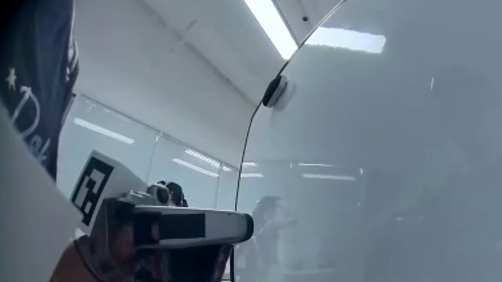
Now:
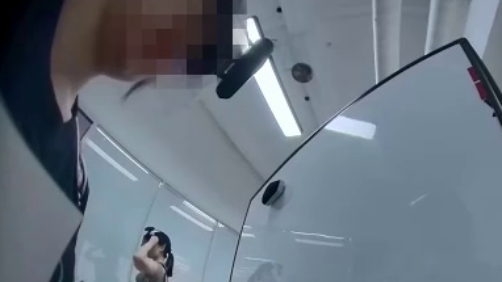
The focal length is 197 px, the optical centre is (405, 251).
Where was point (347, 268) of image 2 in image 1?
[363, 107]
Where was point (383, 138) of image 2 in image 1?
out of view
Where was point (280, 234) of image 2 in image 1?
[282, 123]
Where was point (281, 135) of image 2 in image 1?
[279, 62]
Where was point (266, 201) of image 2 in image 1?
[266, 102]
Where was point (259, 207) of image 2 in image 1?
[259, 118]
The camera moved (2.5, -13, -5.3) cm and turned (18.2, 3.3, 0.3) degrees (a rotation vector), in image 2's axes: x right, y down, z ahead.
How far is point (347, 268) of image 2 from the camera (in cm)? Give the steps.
Same point in image 1: (363, 107)
Lens distortion: too large to triangulate
Depth by eye ≈ 30.4 cm
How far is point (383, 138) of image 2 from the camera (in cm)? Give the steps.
Same point in image 1: out of view, so can't triangulate
Depth by eye ≈ 35.2 cm
